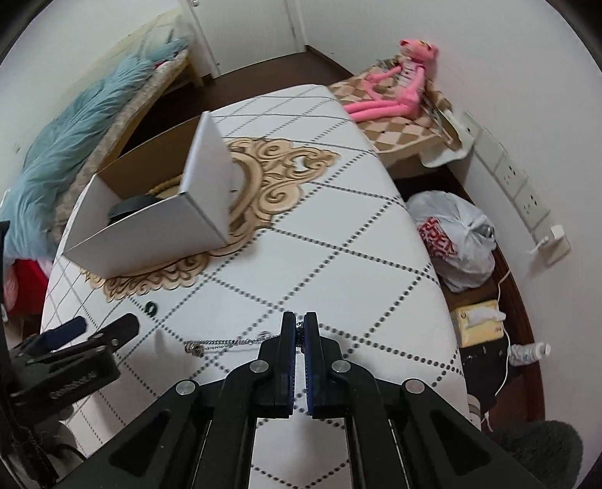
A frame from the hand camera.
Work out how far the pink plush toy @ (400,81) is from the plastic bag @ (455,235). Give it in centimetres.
49.6 centimeters
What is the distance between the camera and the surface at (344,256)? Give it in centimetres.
17.2 centimeters
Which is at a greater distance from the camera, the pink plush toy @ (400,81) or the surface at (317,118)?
the pink plush toy @ (400,81)
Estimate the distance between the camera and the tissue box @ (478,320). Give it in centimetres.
40.5 centimeters
